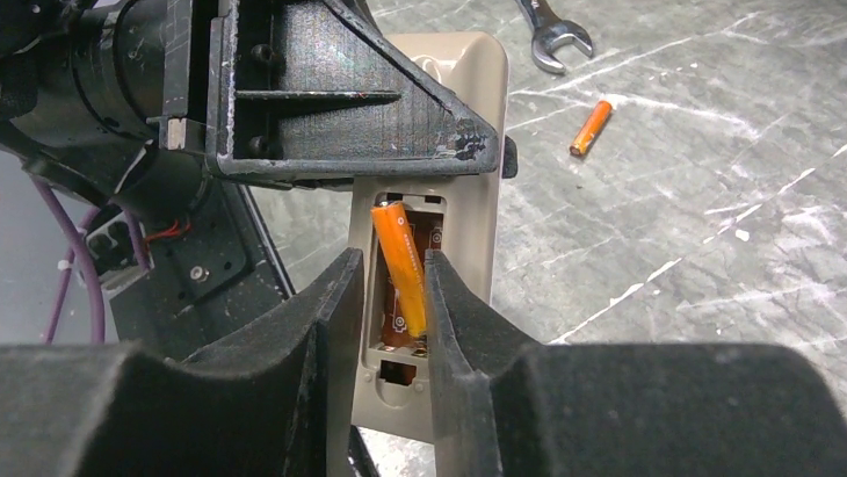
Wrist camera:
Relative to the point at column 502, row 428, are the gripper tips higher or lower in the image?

higher

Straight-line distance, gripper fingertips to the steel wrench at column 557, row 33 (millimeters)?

302 mm

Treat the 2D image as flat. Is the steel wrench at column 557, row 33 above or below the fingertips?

above

